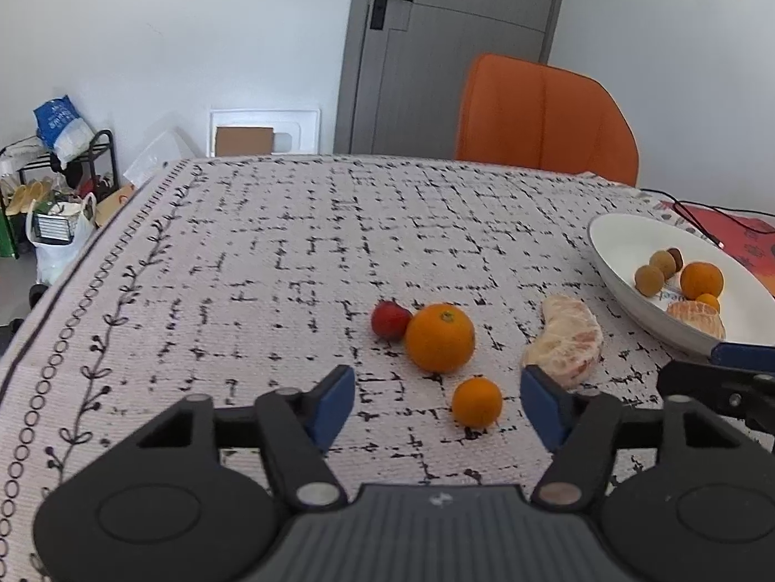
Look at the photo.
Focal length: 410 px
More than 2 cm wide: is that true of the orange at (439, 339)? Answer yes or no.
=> yes
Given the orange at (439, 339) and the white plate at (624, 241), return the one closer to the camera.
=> orange
